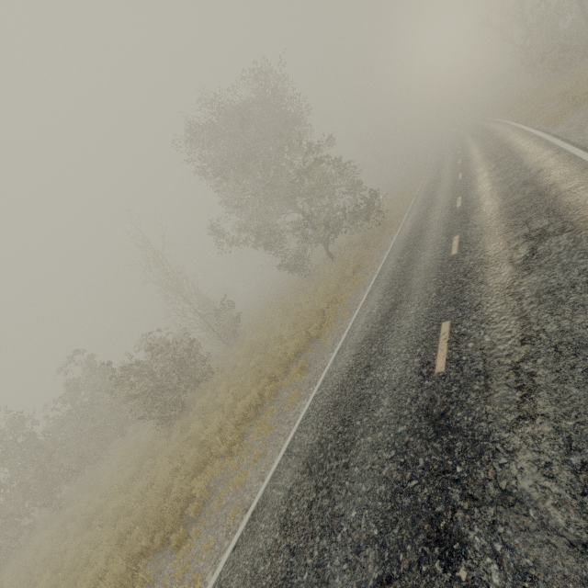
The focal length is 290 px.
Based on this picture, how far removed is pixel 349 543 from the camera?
3699mm

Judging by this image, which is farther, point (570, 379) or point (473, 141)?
point (473, 141)

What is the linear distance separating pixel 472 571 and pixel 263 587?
2.89 meters

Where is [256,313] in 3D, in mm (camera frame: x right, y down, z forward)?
(-3817, 2026, 30156)

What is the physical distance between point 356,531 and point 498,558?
5.47 ft

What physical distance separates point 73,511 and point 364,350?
17.5 meters

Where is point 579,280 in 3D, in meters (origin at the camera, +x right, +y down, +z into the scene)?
(4.60, -0.21, 4.74)

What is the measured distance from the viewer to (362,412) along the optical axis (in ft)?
18.6

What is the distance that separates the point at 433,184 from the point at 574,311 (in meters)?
20.4

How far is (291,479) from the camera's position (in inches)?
218

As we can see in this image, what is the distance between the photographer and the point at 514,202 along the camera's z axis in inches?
354

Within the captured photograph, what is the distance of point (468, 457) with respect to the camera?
11.7ft

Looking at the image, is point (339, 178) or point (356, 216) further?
point (339, 178)

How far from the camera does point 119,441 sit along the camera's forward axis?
2231 cm

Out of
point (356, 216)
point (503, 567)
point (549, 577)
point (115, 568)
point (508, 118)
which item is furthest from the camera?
point (508, 118)

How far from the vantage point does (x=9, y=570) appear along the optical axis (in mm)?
13680

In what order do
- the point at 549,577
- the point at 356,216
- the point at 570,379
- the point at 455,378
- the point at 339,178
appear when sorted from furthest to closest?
1. the point at 339,178
2. the point at 356,216
3. the point at 455,378
4. the point at 570,379
5. the point at 549,577

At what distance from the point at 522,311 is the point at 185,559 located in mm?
8101

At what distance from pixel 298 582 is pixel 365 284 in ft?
36.2

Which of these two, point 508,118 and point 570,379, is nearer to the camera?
point 570,379

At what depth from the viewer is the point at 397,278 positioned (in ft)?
34.3

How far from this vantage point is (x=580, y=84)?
15570 mm
